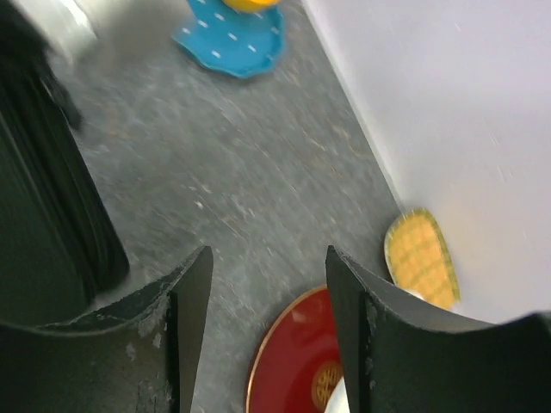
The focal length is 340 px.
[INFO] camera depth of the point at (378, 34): 21.9 inches
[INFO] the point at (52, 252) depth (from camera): 4.4 inches
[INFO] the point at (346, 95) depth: 24.2 inches
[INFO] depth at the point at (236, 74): 18.6 inches
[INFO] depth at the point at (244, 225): 18.4 inches
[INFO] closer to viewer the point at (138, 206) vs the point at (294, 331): the point at (138, 206)
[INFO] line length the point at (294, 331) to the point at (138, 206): 10.6 inches
